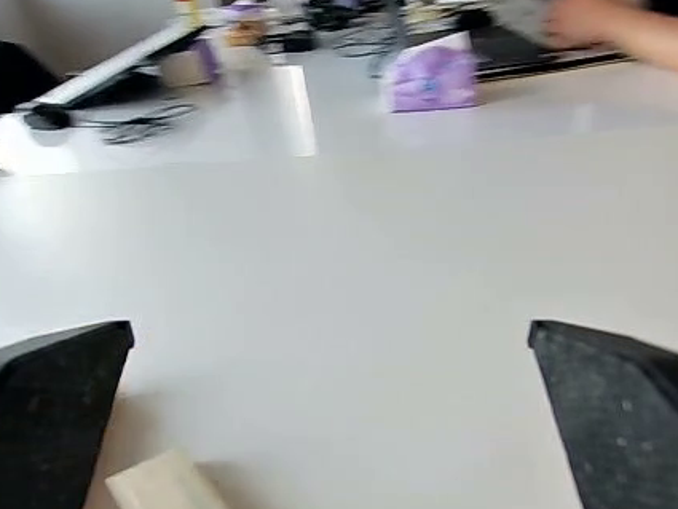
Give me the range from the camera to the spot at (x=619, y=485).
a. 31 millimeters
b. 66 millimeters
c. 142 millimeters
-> b
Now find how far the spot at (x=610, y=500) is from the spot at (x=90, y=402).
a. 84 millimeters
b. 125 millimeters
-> a
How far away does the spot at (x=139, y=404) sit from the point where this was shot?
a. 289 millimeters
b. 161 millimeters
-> a
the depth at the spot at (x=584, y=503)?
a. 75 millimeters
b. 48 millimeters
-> a
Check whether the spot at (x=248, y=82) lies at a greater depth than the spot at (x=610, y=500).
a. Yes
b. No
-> a
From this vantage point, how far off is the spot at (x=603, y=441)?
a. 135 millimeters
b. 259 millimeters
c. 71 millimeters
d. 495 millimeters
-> c
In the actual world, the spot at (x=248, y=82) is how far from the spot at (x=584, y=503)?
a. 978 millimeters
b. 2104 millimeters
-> a
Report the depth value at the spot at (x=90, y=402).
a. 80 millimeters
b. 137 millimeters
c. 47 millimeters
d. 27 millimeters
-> a
